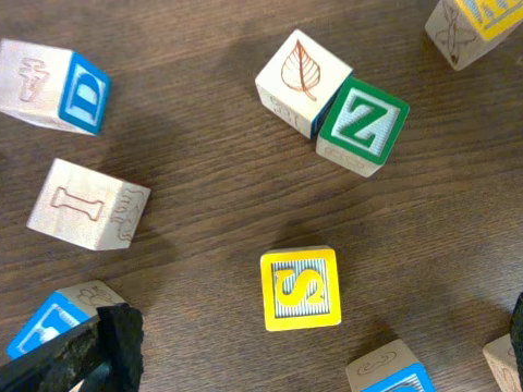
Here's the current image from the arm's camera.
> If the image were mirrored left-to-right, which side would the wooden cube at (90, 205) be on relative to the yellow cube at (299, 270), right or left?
right
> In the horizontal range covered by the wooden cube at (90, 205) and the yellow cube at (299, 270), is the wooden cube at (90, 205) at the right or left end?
left
